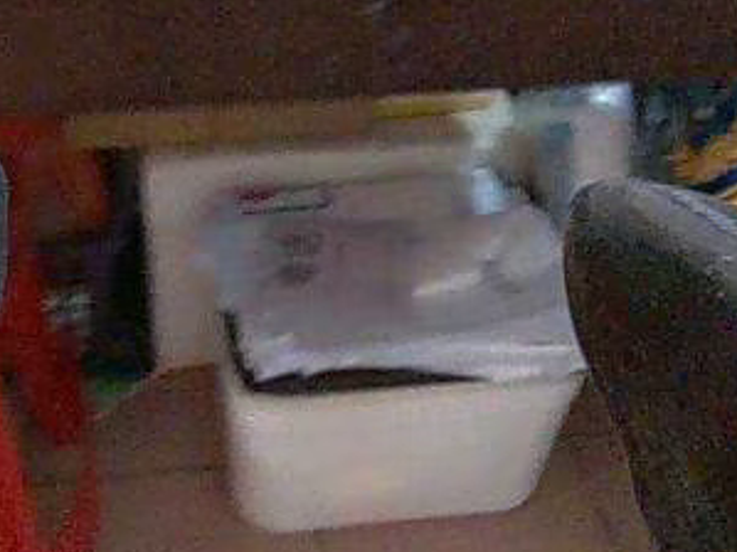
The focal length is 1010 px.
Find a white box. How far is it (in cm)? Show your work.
Pixel: (442, 449)
Edge pixels: (229, 443), (546, 459)
Span in the image = √((546 - 229)² + (459 - 443)²) = 317 px
Physical span ≈ 29.7 cm
Distance from the camera = focal length · physical span / span in the image = 1010 · 29.7 / 317 = 94.6 cm
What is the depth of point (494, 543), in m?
0.947
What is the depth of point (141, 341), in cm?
108.0
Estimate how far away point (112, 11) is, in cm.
37.7
